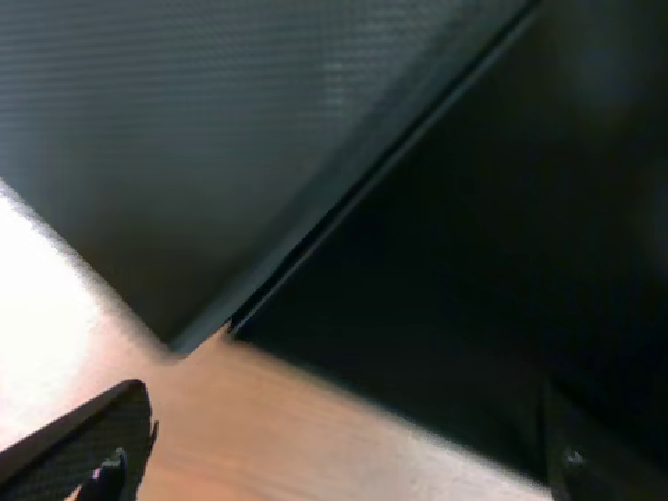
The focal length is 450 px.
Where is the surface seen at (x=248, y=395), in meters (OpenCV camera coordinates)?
(-0.036, 0.061, 0.190)

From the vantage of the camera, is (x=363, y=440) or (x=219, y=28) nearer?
(x=219, y=28)

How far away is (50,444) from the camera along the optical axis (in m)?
0.069

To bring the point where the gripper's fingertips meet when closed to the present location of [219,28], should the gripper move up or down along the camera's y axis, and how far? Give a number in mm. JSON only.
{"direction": "up", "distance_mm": 88}

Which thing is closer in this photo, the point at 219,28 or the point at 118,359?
the point at 219,28

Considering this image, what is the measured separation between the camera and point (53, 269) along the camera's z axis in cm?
14.8

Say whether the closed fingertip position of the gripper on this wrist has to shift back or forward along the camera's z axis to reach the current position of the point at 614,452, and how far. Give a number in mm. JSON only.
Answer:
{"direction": "back", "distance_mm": 29}

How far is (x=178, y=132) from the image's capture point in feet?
0.398

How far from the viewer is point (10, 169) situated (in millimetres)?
121

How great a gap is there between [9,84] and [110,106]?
0.023 m

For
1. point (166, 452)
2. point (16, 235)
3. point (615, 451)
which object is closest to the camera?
point (615, 451)

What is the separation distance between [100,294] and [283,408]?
0.293 ft

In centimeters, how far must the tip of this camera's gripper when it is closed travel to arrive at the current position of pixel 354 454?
14.2

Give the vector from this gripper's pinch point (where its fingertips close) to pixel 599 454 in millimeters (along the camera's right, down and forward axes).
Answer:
(39, -4, -28)

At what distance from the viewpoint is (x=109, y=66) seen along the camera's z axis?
10.9 cm

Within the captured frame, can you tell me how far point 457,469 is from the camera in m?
0.236

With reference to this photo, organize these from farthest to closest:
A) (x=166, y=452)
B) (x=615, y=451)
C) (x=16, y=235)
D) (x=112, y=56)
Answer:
(x=166, y=452), (x=16, y=235), (x=112, y=56), (x=615, y=451)

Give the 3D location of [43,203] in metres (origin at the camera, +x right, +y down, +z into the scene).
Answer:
(-0.082, -0.013, 0.128)

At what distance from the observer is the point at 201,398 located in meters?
0.189

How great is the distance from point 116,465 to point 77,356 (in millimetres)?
103

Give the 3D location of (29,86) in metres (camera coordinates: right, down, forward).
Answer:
(-0.074, -0.040, 0.110)

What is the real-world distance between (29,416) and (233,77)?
0.168m

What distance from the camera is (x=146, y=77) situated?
0.111 m

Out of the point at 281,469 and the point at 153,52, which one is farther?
the point at 281,469

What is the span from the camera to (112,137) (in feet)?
0.389

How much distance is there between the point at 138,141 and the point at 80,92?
1.7 cm
